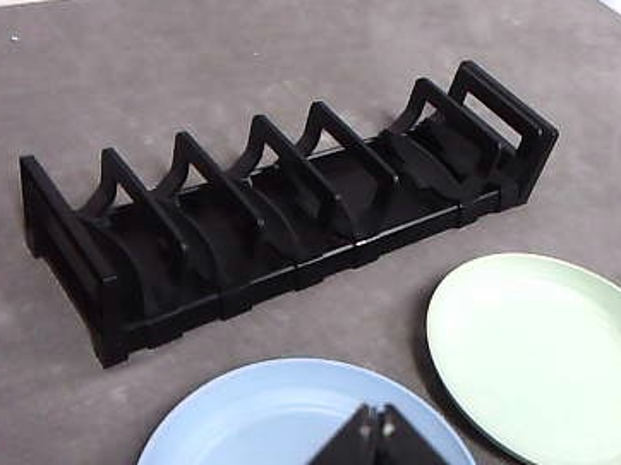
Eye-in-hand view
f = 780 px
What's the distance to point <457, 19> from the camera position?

93.3cm

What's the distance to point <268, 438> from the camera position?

47.0cm

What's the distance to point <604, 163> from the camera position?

76.4cm

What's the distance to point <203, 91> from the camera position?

72.5cm

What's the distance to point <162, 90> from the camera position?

71.5cm

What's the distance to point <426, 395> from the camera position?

51.6cm

